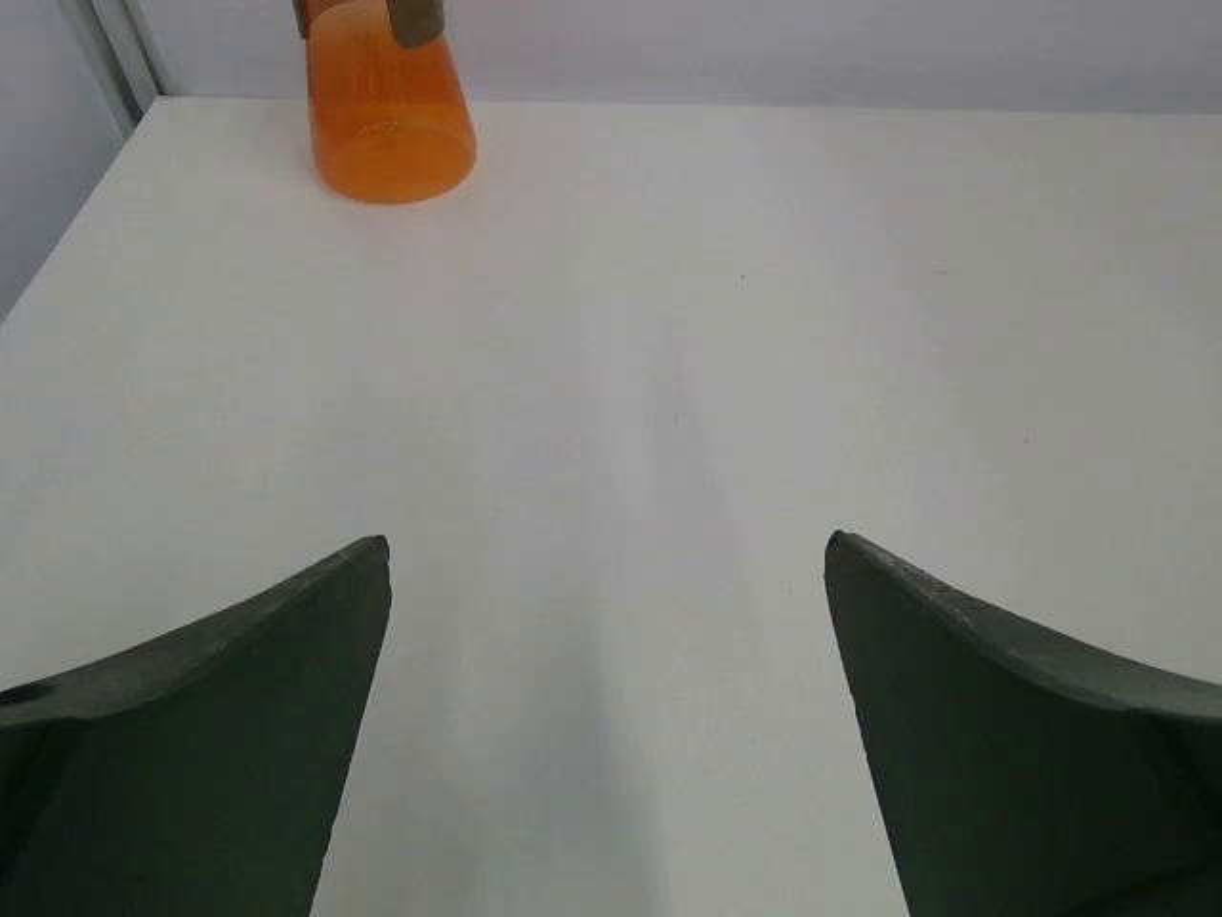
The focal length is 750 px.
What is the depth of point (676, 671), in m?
0.24
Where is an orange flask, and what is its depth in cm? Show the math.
Position in the image: (392, 132)
Edges: (310, 106), (460, 88)
Size in the image = √((460 - 310)² + (106 - 88)²) = 151 px
Physical size ≈ 7.6 cm
Depth = focal length · physical size / size in the image = 750 · 7.6 / 151 = 37.7 cm
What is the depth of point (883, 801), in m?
0.12
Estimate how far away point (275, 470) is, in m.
0.29
